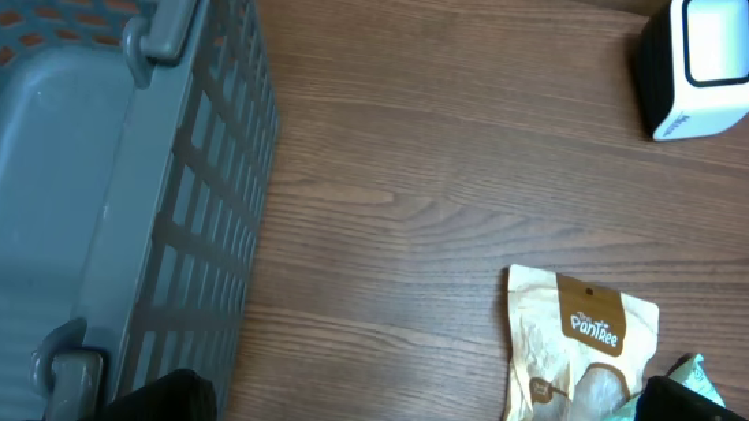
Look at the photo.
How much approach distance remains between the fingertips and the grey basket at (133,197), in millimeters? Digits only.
61

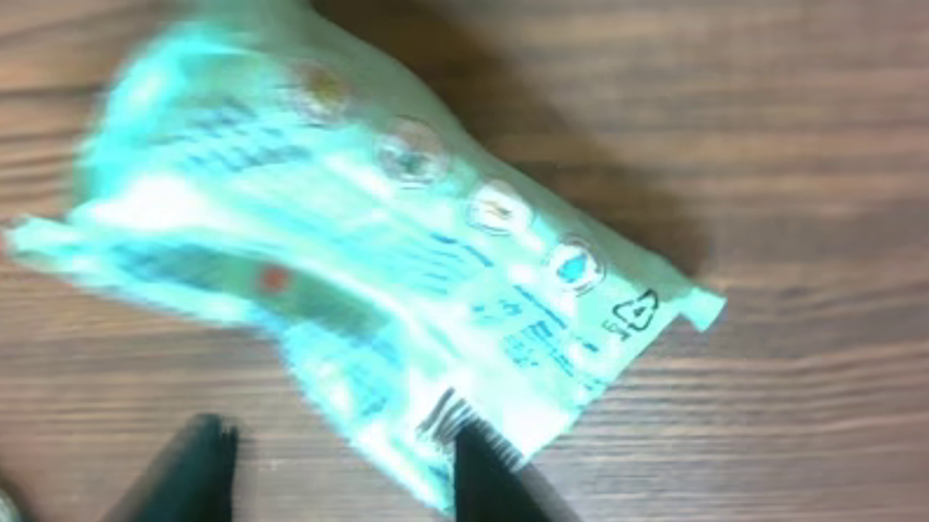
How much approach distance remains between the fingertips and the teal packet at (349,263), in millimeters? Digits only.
47

